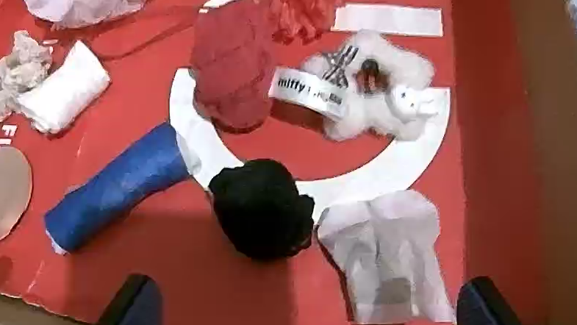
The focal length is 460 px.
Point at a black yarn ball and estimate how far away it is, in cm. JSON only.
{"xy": [259, 205], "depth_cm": 16.2}
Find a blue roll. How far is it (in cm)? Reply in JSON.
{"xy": [148, 165], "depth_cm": 18.4}
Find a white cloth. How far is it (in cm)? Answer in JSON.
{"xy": [381, 242], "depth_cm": 16.3}
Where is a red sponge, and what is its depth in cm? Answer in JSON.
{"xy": [234, 49], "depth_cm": 19.2}
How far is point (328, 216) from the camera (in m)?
0.186
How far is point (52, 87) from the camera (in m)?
0.204
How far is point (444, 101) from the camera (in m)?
0.210
